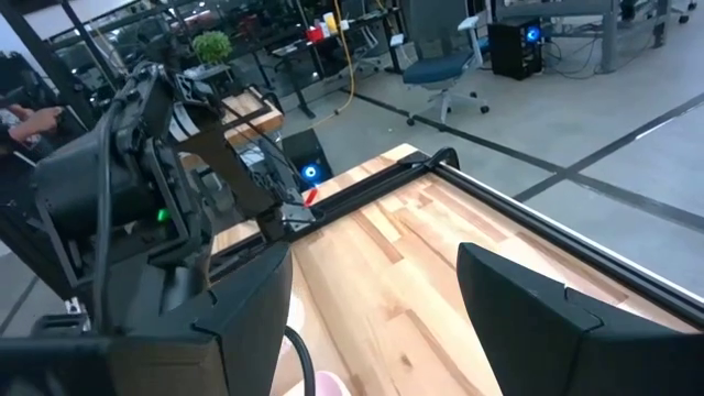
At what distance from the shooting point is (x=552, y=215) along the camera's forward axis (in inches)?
73.92

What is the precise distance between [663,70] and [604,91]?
0.482m

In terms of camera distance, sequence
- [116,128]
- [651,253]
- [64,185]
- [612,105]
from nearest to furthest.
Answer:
1. [64,185]
2. [116,128]
3. [651,253]
4. [612,105]

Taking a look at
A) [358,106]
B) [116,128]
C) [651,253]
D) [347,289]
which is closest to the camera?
[116,128]

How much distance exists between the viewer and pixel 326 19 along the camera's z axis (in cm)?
443.5

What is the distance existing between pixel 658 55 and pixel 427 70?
1.995 metres

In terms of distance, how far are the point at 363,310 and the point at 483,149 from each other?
2401 millimetres

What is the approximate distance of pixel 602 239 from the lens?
1.648 meters

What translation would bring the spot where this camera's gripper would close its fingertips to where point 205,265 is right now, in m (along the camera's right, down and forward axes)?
(-0.114, 0.031, 0.146)

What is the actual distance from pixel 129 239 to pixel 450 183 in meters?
0.645

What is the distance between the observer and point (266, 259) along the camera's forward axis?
0.093 meters

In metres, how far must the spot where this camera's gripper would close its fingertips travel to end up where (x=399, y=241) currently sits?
0.557

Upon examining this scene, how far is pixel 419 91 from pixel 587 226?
2842 mm

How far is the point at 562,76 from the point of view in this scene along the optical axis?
10.992 feet

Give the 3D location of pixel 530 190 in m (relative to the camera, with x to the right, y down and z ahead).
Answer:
(1.057, -0.035, 2.096)

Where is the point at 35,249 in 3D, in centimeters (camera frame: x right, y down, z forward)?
(-51.5, 8.6, 58.2)

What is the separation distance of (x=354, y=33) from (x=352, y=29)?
0.724ft

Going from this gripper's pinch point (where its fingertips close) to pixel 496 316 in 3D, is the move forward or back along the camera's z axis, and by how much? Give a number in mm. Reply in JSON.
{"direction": "back", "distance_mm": 26}

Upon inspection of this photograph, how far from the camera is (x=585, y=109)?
268.8 centimetres

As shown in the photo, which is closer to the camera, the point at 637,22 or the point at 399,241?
the point at 399,241

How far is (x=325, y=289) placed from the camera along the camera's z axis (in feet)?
2.005

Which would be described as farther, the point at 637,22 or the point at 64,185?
the point at 637,22

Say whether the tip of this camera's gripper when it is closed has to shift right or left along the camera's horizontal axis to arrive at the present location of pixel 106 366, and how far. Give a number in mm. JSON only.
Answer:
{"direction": "left", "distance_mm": 35}

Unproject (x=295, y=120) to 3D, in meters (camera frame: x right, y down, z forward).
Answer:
(-0.735, -1.016, 4.781)

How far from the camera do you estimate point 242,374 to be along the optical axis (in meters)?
0.069

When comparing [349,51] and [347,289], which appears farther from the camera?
[349,51]

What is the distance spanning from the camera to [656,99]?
2.494 m
